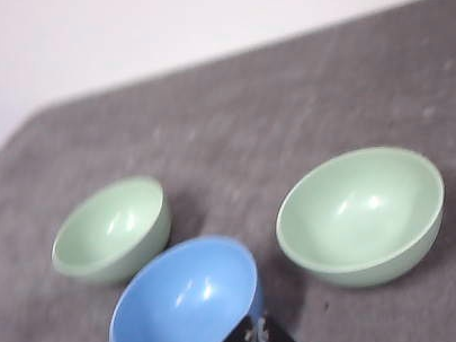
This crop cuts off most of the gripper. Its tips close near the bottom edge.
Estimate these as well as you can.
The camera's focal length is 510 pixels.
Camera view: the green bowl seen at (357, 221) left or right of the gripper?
The answer is right.
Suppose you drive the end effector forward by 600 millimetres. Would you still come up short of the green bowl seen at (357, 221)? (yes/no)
no
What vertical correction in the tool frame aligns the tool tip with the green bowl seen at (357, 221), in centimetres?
The gripper should go 8.8 centimetres down.
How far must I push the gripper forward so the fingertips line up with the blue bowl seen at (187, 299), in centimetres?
I'd say 30.9 centimetres.
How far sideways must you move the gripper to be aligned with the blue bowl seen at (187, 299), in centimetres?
About 6.6 centimetres to the left, I think.
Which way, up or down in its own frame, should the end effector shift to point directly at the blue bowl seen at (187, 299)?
It's down in the gripper's frame.
